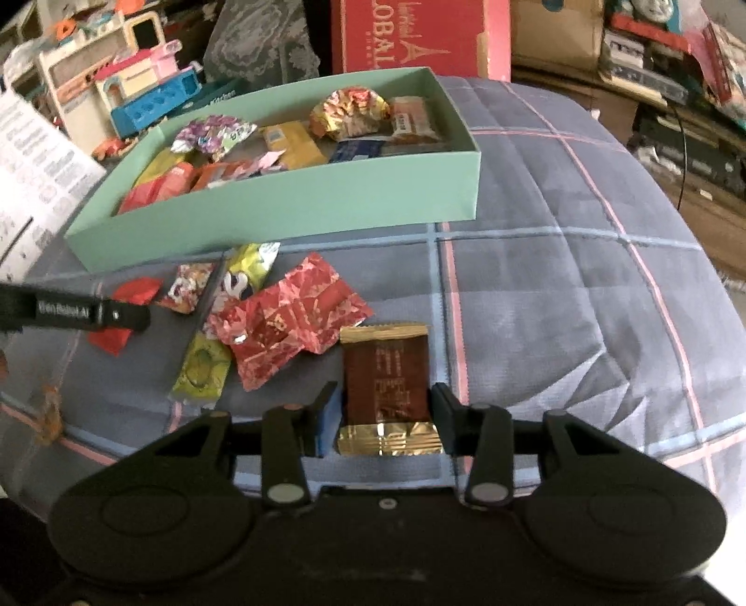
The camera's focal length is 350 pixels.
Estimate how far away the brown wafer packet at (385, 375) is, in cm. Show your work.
Real size ≈ 5.7 cm
Edges: (383, 325), (390, 455)
Size in pixels = √((390 − 383)² + (455 − 325)²) = 130 px
Distance from the camera = focal length × real size / size in pixels = 350 × 5.7 / 130 = 15.3 cm
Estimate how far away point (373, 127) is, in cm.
33.2
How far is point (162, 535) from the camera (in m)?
0.038
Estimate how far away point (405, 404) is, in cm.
13.6
